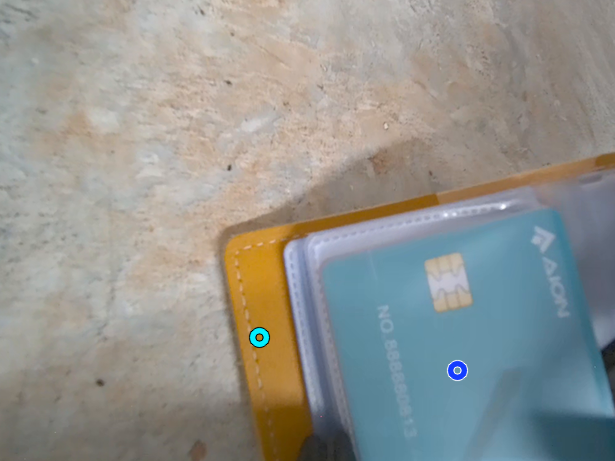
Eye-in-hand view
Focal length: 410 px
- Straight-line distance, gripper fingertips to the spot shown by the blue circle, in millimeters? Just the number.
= 36
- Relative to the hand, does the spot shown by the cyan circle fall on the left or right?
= left
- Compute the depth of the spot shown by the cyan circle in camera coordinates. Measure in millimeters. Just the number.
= 95
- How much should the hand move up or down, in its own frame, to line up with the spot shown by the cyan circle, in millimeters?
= 22 up
